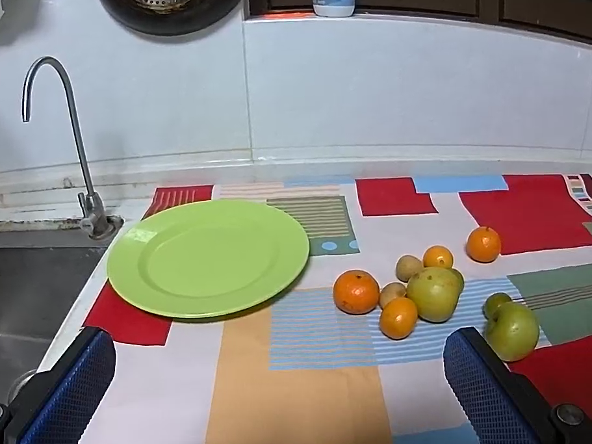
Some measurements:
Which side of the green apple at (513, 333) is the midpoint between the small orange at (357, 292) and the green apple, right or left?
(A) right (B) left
B

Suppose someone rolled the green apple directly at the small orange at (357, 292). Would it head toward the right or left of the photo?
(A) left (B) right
A

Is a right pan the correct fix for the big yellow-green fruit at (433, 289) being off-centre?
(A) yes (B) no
A

